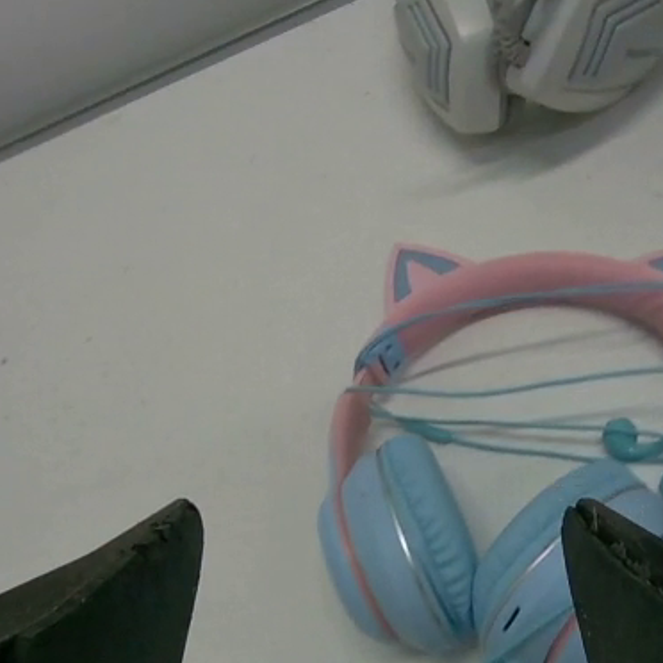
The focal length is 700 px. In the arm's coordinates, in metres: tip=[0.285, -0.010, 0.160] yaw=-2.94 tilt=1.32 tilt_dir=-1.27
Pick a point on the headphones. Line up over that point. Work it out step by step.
Headphones: pixel (412, 581)
Spot straight below the gripper: (494, 600)
Offset right in the picture ≈ -0.029 m
Offset up in the picture ≈ 0.009 m
Picture right, in the arm's axes = (cos(yaw), sin(yaw)) = (cos(-2.94), sin(-2.94)) = (-0.980, -0.200)
Picture up, in the arm's axes = (-sin(yaw), cos(yaw)) = (0.200, -0.980)
Move = offset right × picture right + offset up × picture up = -0.029 × (-0.980, -0.200) + 0.009 × (0.200, -0.980) = (0.030, -0.003) m
Target = tip + move = (0.285, -0.010) + (0.030, -0.003) = (0.315, -0.013) m
Distance to move = √(0.030² + (-0.003)²) = 0.030 m
Lined up before the move (within 0.02 m)? 0.030 ≥ 0.02, so no
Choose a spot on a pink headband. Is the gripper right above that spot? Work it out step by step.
Pink headband: pixel (428, 282)
Spot straight below the gripper: (494, 600)
Offset right in the picture ≈ -0.032 m
Offset up in the picture ≈ 0.171 m
Picture right, in the arm's axes = (cos(yaw), sin(yaw)) = (cos(-2.94), sin(-2.94)) = (-0.980, -0.200)
Picture up, in the arm's axes = (-sin(yaw), cos(yaw)) = (0.200, -0.980)
Move = offset right × picture right + offset up × picture up = -0.032 × (-0.980, -0.200) + 0.171 × (0.200, -0.980) = (0.066, -0.161) m
Target = tip + move = (0.285, -0.010) + (0.066, -0.161) = (0.351, -0.171) m
Distance to move = √(0.066² + (-0.161)²) = 0.174 m
Lined up (within 0.02 m)? 0.174 ≥ 0.02, so no
